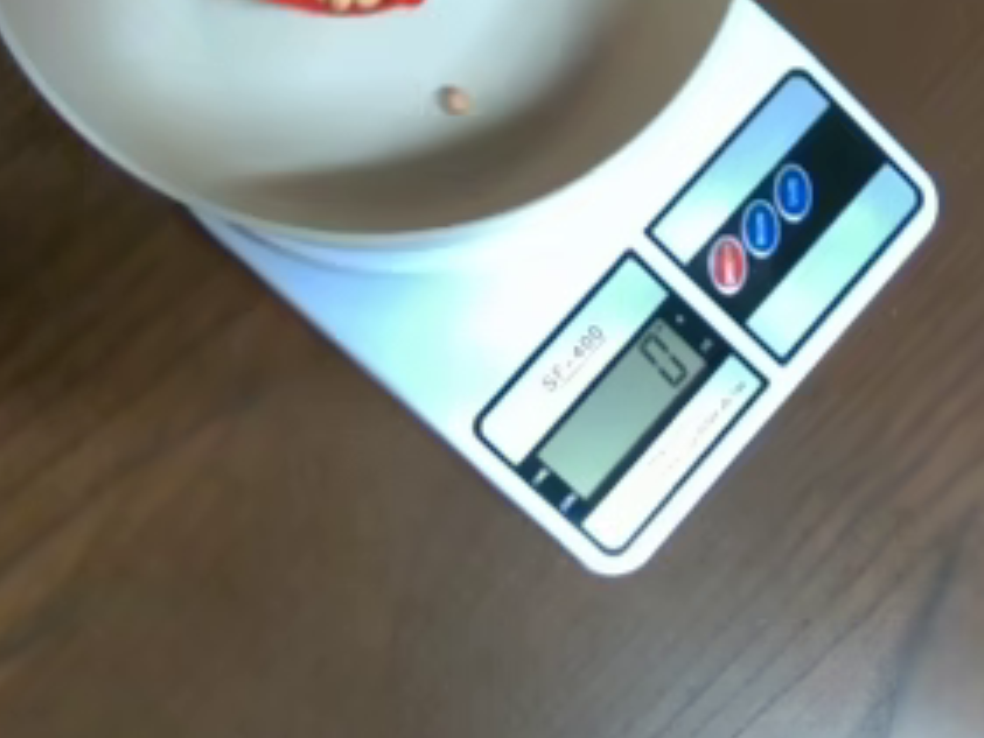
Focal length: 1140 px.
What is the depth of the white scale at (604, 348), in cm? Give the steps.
True span ≈ 15.1 cm
Edges: (412, 407), (764, 13)
Apparent span = √((764 - 412)² + (407 - 13)²) = 528 px
Distance from the camera = focal length · true span / apparent span = 1140 · 15.1 / 528 = 32.6 cm
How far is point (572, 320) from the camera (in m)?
0.31
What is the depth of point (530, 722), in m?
0.33
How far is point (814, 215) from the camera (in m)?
0.33
